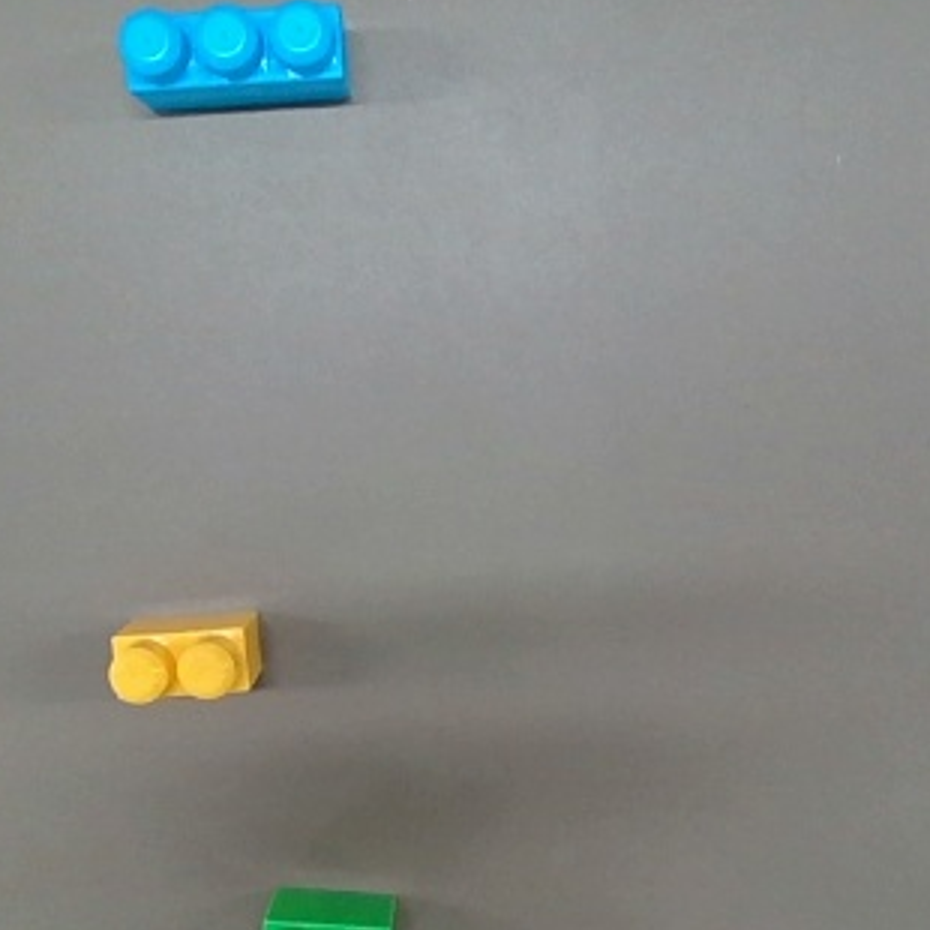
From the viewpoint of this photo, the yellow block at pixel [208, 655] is 21 inches away.
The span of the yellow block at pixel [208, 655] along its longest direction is 3 inches.
